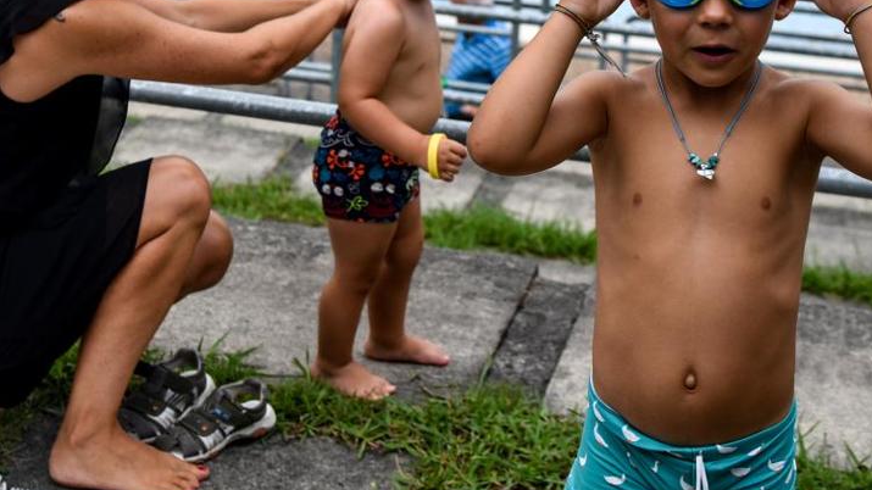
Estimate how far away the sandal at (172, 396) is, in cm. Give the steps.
Endpoints: (120, 424), (201, 356)
Real span ≈ 23.2 cm
Apparent span = √((201 − 120)² + (424 − 356)²) = 106 px
Focal length ≈ 1600 px
Distance from the camera = focal length × real span / apparent span = 1600 × 23.2 / 106 = 350.2 cm
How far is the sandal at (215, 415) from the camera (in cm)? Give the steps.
Endpoints: (155, 446), (269, 394)
Real span ≈ 26.9 cm
Apparent span = √((269 − 155)² + (446 − 394)²) = 125 px
Distance from the camera = focal length × real span / apparent span = 1600 × 26.9 / 125 = 344.3 cm
